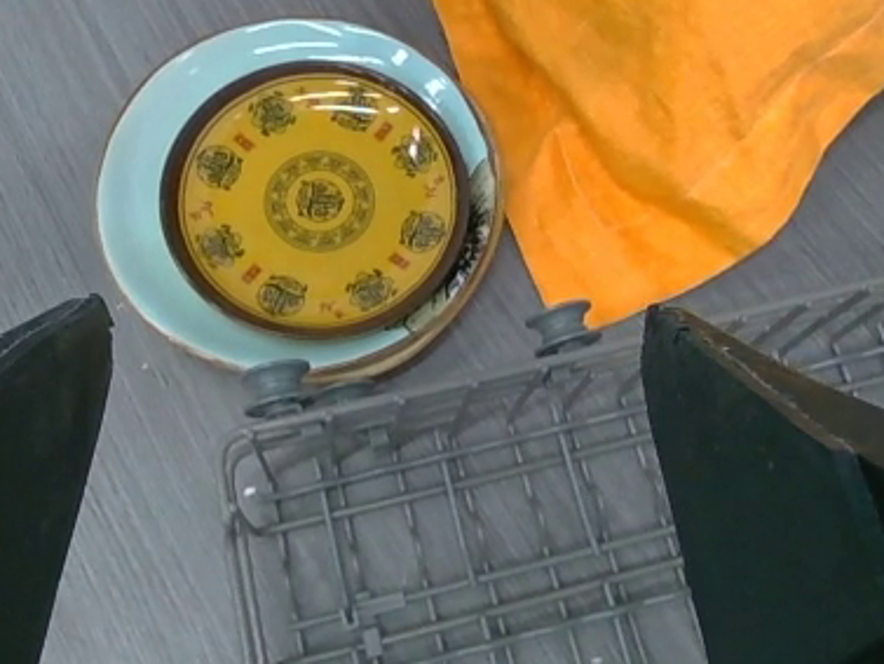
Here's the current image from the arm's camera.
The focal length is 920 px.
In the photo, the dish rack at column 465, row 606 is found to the right of the gripper.
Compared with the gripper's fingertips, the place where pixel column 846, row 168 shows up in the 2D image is higher.
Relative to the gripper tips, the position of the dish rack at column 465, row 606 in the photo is lower.
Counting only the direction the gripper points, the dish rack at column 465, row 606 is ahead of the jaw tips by 4.8 centimeters.
